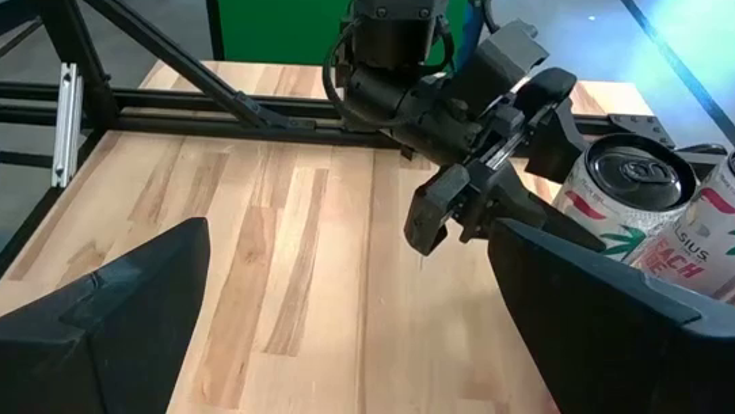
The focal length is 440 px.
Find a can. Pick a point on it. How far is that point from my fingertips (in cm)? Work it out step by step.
Where the fingertips would meet: at (361, 240), depth ≈ 10.9 cm
Can: at (627, 190), depth ≈ 23.7 cm
Forward = object depth - fingertip depth = 23.7 - 10.9 = 12.8 cm
Right of the fingertips ≈ 15.7 cm
Down from the fingertips ≈ -0.5 cm
Distance = √(forward² + right² + down²) = √(12.8² + 15.7² + (-0.5)²) = 20.3 cm
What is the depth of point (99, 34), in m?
2.522
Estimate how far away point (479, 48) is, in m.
0.265
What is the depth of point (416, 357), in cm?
38.6
